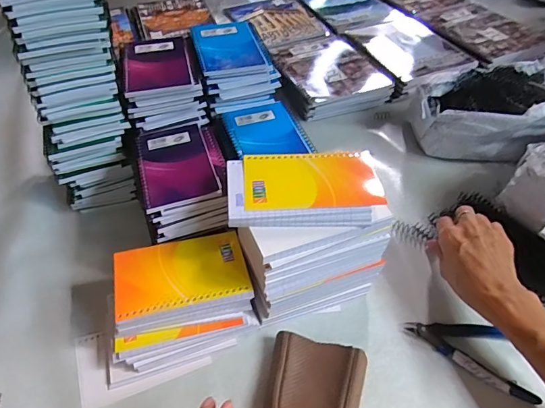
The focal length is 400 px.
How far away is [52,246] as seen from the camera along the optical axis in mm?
508

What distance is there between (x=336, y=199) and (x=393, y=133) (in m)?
0.355

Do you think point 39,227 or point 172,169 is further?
point 39,227

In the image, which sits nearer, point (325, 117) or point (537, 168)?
point (537, 168)

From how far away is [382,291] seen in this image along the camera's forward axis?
473 millimetres

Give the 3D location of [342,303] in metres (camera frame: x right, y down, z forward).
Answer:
(0.079, 0.114, 0.462)

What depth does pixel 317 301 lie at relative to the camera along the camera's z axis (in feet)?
1.508

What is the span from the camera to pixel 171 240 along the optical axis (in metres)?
0.427

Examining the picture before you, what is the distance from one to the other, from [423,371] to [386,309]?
0.072 m

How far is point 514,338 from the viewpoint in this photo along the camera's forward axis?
0.383 m

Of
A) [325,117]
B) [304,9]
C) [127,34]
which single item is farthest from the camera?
[304,9]

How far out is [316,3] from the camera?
91.6cm

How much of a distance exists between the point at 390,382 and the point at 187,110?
38.4 centimetres

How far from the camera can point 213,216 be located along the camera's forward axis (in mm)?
430

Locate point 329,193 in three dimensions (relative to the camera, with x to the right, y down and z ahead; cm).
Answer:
(5.3, -1.0, 38.2)

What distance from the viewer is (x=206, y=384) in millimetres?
394

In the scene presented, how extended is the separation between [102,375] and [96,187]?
246 millimetres

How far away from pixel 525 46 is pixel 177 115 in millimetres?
663

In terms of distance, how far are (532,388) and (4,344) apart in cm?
53.1

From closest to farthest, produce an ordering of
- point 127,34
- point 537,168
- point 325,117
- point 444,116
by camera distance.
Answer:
1. point 537,168
2. point 444,116
3. point 325,117
4. point 127,34

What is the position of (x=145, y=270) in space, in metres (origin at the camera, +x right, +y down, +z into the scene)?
(-0.128, 0.067, 0.397)

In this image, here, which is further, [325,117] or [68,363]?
[325,117]

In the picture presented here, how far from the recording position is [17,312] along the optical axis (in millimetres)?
437
